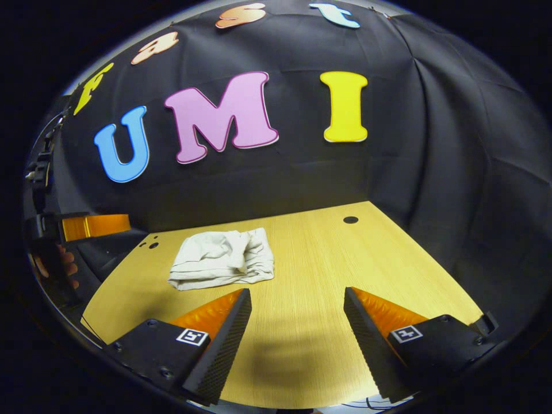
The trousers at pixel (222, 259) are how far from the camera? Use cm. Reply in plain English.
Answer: The picture puts the trousers at pixel (222, 259) at a depth of 47.9 centimetres.
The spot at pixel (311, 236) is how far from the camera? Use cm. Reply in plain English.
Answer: The picture puts the spot at pixel (311, 236) at a depth of 56.3 centimetres.
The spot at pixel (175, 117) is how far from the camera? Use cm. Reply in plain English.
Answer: The picture puts the spot at pixel (175, 117) at a depth of 49.6 centimetres.
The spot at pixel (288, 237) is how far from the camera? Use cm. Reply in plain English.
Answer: The picture puts the spot at pixel (288, 237) at a depth of 58.5 centimetres.
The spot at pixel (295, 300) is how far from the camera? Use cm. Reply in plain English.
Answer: The picture puts the spot at pixel (295, 300) at a depth of 33.5 centimetres.
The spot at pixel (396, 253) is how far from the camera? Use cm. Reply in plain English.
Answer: The picture puts the spot at pixel (396, 253) at a depth of 38.1 centimetres.
